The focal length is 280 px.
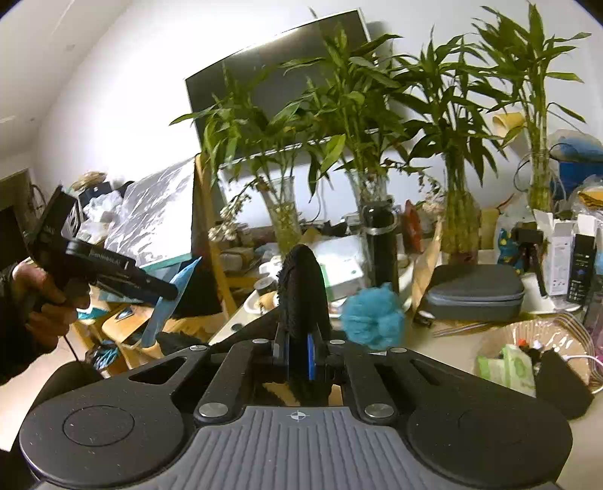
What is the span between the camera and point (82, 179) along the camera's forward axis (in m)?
1.51

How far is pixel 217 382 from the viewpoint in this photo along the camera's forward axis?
67 mm

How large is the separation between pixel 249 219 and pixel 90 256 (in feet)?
4.29

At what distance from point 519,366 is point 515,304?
0.14 metres

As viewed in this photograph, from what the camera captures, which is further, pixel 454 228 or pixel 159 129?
pixel 159 129

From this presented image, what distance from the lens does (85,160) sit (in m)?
1.87

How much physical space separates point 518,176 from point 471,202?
0.54 meters

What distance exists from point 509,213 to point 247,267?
3.370ft

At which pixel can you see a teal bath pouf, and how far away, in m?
(373,320), 0.485 m

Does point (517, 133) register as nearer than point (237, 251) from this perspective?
Yes

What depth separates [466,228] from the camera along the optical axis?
60.9 centimetres

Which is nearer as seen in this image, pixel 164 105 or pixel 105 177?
pixel 164 105

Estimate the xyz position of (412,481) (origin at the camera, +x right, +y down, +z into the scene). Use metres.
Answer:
(0.019, 0.037, 0.034)

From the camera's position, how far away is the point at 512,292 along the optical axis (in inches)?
16.15

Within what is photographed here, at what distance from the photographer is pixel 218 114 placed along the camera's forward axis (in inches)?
24.77

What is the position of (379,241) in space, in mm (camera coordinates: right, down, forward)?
(161, -41, 546)

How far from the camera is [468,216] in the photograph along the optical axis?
60.1 centimetres

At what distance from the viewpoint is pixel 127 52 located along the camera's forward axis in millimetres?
1288
